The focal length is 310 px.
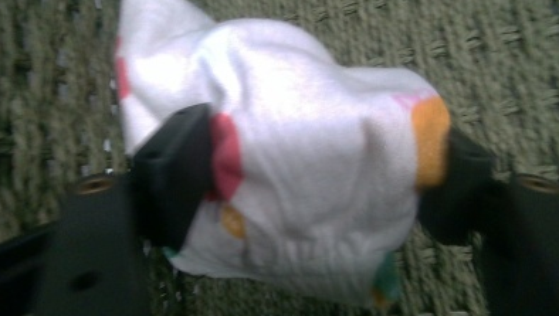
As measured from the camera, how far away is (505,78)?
4.55 inches

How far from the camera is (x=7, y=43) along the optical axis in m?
0.078

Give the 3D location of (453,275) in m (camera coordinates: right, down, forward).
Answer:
(0.065, 0.044, 0.116)

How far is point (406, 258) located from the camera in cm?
12.0

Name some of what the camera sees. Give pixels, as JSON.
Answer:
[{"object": "cloth", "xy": [290, 162]}]

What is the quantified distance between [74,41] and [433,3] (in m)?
0.133

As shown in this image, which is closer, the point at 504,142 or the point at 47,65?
the point at 47,65

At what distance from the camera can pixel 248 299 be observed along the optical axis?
0.126m

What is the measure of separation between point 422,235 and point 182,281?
0.100 metres

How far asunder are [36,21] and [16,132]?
0.035 meters

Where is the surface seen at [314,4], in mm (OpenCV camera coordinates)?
(15, -67, 133)

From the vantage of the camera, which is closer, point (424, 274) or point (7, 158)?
point (7, 158)

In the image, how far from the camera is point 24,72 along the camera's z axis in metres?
0.081

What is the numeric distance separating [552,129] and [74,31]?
0.560ft

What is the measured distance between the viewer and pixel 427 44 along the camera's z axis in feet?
0.400

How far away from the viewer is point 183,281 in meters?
0.130

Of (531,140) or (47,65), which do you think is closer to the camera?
(47,65)

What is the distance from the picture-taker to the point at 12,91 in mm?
77
